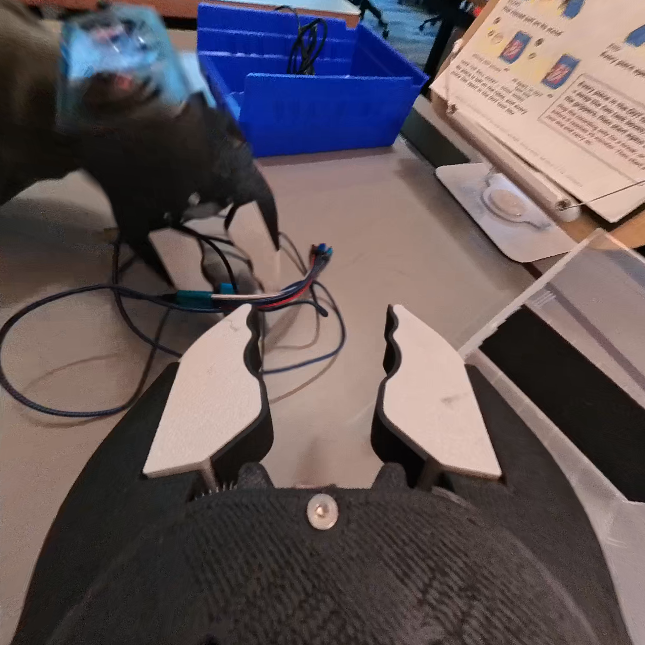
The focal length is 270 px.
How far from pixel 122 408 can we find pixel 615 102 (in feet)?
1.743

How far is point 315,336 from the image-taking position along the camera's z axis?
276 mm

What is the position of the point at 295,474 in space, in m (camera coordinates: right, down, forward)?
(-0.022, 0.120, 0.213)

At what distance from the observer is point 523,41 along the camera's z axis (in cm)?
31.0

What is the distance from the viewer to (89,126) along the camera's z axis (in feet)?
0.400

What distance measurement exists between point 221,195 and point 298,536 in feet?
0.616

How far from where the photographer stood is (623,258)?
275mm

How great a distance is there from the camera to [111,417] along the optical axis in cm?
20.9

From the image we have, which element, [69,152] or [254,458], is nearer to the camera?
[254,458]

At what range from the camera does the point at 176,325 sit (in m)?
0.255

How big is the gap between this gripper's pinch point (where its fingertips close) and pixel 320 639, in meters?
0.119

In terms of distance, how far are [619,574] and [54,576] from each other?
13.98 inches

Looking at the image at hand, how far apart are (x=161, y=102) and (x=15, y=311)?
0.266 meters

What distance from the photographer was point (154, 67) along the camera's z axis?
0.087 m

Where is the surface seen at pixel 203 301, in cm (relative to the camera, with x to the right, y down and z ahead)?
(-9.1, -1.6, 20.7)

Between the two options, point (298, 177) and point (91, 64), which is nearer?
point (91, 64)

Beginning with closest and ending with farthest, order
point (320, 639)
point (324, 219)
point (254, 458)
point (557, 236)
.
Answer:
point (320, 639) → point (254, 458) → point (324, 219) → point (557, 236)

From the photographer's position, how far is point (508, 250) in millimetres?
397

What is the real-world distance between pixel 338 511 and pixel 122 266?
0.318 m

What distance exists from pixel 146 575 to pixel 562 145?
1.463ft

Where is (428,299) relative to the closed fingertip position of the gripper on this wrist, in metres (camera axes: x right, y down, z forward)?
(0.129, -0.020, 0.184)

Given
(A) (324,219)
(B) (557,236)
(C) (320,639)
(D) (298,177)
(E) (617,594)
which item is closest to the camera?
(C) (320,639)

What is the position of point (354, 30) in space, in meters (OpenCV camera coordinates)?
(0.057, -0.522, 0.483)

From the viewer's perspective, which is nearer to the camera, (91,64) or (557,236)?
(91,64)

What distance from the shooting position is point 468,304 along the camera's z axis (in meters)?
0.336

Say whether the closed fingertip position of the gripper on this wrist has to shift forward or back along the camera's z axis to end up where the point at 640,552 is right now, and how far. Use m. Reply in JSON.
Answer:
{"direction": "forward", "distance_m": 0.070}

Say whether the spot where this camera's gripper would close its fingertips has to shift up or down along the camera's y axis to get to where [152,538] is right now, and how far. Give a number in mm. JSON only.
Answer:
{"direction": "down", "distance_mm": 45}
